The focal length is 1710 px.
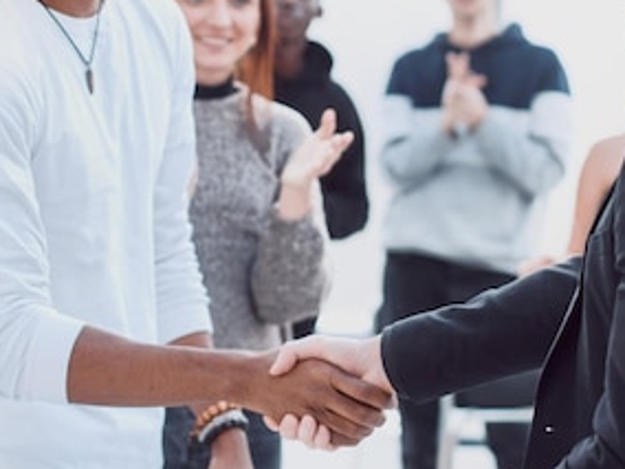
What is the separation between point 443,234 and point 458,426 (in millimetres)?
640

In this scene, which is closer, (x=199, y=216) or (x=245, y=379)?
(x=245, y=379)

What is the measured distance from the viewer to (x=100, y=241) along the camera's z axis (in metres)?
2.03

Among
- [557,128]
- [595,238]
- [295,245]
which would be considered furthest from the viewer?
[557,128]

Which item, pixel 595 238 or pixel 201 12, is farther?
pixel 201 12

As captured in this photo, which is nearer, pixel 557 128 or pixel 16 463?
pixel 16 463

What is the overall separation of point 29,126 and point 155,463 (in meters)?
0.47

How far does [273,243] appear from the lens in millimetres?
3072

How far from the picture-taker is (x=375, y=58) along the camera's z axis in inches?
244

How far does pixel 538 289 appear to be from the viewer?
186 cm

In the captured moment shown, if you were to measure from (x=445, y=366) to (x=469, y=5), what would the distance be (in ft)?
10.9

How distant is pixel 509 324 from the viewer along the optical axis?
6.06 feet

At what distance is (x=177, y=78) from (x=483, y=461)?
3.94m

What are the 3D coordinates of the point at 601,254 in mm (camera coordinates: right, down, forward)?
(248, 17, 1469)

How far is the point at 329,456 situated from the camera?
20.0ft

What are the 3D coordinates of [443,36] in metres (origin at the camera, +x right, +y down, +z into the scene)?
(0.39, -0.60, 5.12)

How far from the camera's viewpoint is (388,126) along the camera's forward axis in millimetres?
5044

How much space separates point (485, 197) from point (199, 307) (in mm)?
2702

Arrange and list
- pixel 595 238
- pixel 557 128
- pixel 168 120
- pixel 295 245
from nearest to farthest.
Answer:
pixel 595 238
pixel 168 120
pixel 295 245
pixel 557 128

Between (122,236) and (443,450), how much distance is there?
7.98ft

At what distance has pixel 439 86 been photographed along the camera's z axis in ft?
16.5

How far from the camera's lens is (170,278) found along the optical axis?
2298 mm

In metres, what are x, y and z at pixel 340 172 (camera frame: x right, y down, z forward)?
(0.07, -0.15, 4.15)
